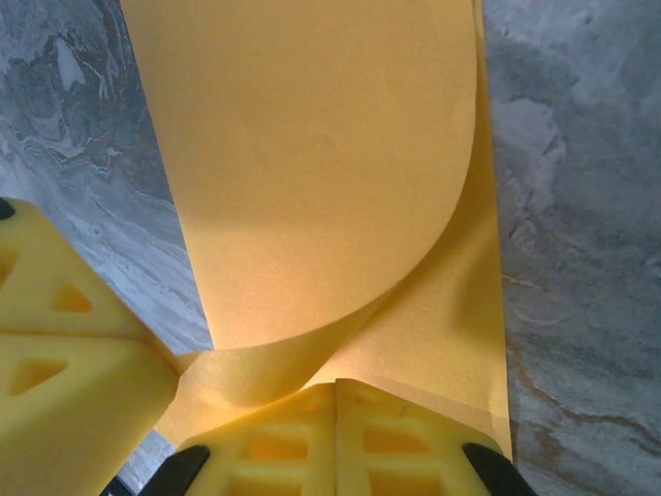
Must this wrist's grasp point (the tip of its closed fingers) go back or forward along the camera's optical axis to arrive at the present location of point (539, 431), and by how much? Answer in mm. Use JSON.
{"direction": "back", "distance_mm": 18}

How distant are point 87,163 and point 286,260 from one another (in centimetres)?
12.0

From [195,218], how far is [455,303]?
8.6cm

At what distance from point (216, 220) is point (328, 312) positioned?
4.5 centimetres

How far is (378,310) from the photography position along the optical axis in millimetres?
90

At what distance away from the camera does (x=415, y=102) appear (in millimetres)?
69

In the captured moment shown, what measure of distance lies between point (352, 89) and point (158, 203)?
9.3 centimetres

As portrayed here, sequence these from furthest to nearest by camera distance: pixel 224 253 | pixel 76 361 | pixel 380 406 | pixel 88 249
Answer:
pixel 88 249 > pixel 224 253 > pixel 380 406 > pixel 76 361

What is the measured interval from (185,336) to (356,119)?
122 millimetres

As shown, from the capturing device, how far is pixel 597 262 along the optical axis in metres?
0.060

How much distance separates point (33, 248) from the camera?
0.066m

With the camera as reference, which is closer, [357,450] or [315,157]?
[357,450]

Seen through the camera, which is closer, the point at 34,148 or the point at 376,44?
the point at 376,44

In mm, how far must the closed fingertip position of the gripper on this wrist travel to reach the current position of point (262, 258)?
42

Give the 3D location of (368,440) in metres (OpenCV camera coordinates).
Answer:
(0.006, 0.034, 0.070)

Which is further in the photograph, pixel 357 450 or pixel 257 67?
pixel 257 67

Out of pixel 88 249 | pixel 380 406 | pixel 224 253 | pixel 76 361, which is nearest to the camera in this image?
pixel 76 361

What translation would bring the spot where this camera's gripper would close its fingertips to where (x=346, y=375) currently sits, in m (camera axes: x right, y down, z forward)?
(0.003, -0.003, 0.010)

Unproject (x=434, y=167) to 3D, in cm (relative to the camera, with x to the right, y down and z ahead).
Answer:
(1.8, -1.4, 7.1)

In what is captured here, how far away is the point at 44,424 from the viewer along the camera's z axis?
5.1 cm

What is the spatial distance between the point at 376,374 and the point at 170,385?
0.160ft

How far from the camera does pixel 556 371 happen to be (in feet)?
0.227

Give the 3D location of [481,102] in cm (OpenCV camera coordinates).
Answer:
(2.4, -2.3, 6.3)

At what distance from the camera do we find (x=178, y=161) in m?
0.123

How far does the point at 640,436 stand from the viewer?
0.064 meters

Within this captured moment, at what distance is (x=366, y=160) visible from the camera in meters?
0.079

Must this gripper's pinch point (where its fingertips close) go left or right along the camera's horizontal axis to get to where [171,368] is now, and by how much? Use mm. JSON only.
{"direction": "left", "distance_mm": 27}
